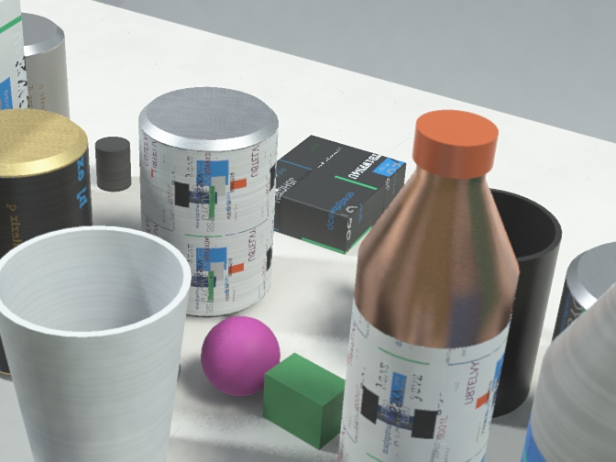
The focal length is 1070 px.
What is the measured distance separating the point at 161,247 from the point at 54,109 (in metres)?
0.20

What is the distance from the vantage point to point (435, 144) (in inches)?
14.75

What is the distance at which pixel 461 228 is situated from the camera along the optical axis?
385 millimetres

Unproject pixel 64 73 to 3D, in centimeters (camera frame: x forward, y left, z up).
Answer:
(62.9, 14.2, 9.2)

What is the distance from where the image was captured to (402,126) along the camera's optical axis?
82.1 cm

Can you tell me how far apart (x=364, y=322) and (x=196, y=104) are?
0.21 meters

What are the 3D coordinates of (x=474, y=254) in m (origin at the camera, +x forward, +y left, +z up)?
(0.388, -0.060, -0.009)

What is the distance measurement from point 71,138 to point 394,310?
7.66 inches

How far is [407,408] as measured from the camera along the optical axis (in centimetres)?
41.4

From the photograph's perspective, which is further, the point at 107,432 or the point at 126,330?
the point at 107,432

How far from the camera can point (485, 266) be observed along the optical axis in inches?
15.36

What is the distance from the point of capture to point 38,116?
523 millimetres

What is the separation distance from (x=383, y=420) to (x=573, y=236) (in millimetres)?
315

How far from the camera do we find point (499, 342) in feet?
1.34

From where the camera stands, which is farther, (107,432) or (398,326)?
(107,432)

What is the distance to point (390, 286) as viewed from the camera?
1.291ft

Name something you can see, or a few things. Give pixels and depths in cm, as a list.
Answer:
- box (333, 192): 66.9 cm
- bottle (431, 305): 38.8 cm
- can (212, 191): 55.0 cm
- cup (96, 371): 41.4 cm

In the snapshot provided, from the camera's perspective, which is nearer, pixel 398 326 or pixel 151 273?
pixel 398 326
